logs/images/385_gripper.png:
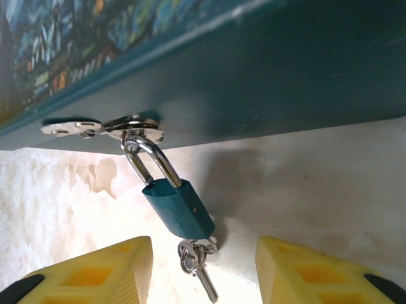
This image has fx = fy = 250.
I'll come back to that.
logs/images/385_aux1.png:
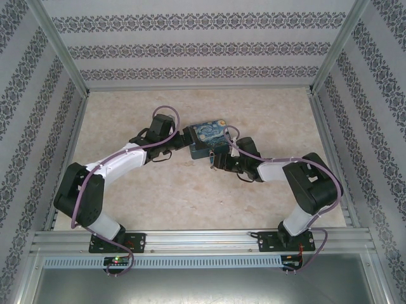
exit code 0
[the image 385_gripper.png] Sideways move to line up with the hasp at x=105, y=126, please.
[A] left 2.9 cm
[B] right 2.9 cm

[A]

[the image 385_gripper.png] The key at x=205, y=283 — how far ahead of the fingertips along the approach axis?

0.8 cm

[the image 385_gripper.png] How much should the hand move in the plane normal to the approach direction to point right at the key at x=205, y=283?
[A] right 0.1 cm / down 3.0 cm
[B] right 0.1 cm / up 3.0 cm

[A]

